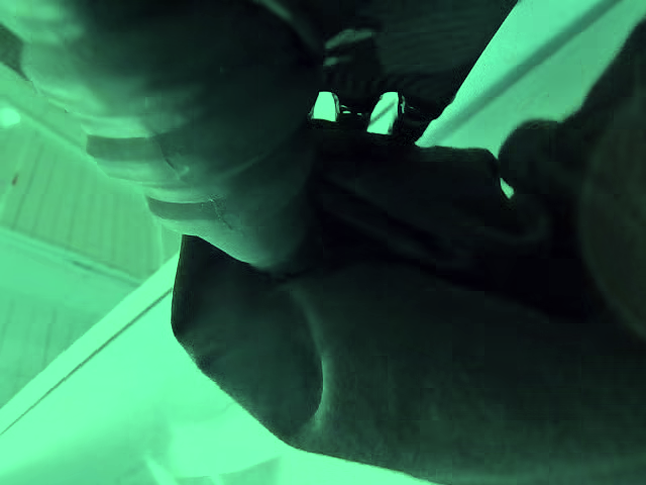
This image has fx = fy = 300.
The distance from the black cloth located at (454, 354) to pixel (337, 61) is 0.08 m.
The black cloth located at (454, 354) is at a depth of 0.07 m.
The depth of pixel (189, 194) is 0.07 m.
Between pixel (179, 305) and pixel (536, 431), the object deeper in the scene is pixel (179, 305).
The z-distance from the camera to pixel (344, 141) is 0.10 m.
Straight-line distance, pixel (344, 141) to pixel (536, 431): 0.09 m.
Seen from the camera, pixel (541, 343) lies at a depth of 0.07 m.
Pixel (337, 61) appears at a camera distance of 0.08 m.
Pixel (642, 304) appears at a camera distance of 0.08 m.
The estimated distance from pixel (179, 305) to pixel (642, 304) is 0.13 m.
